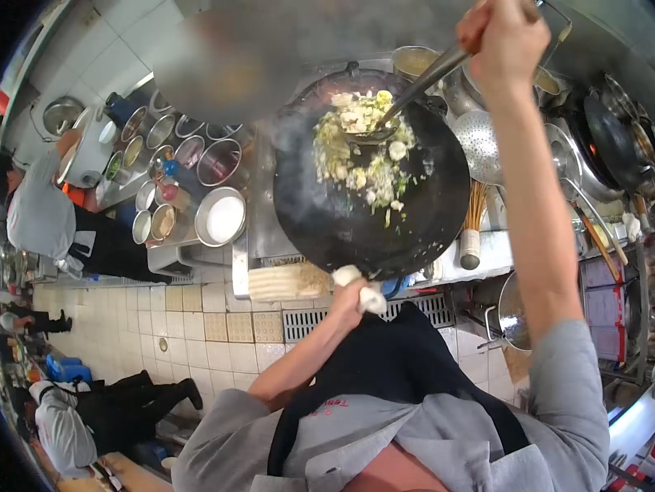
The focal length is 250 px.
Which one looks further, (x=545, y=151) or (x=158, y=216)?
(x=158, y=216)

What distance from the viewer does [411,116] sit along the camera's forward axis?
517 mm

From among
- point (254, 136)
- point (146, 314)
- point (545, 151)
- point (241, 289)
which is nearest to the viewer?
point (545, 151)

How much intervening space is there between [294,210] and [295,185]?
59 mm

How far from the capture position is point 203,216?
2.248ft

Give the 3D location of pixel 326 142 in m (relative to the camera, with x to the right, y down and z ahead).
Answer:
(-0.005, -0.256, 0.593)

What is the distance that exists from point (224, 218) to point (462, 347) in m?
1.356

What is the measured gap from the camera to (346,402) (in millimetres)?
221

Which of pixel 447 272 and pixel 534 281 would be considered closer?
pixel 534 281

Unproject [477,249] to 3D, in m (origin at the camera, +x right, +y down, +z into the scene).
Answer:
(0.341, 0.007, 0.502)

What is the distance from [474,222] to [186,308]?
1.803 meters

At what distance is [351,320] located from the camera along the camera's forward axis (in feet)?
1.523

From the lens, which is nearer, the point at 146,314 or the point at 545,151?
the point at 545,151

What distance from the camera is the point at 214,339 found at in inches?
57.67

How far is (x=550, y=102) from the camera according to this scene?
58.9cm

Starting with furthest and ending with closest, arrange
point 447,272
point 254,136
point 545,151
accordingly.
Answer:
point 254,136
point 447,272
point 545,151

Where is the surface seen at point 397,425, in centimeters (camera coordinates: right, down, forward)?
(5.4, 14.8, 16.3)

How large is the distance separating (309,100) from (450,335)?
131.0cm

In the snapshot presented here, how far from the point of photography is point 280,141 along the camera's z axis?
1.713 ft

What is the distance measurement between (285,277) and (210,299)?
114.6cm

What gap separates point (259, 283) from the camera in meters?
0.679

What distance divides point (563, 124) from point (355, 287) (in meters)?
1.010

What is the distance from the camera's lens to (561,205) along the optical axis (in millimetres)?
160
